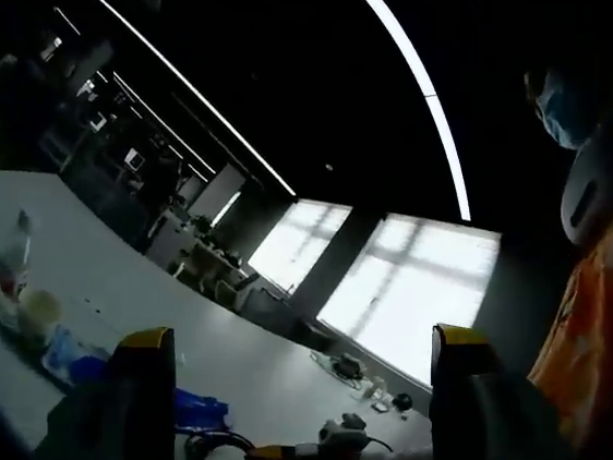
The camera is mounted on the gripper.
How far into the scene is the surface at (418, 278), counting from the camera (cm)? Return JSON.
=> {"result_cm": 238.5}
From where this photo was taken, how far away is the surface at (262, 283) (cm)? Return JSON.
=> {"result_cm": 394.6}
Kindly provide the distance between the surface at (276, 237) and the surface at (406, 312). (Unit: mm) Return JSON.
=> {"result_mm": 3083}
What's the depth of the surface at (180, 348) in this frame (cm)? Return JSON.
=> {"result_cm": 46.2}
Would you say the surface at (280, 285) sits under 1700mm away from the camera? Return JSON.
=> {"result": false}
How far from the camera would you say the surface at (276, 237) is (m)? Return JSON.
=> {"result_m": 4.684}
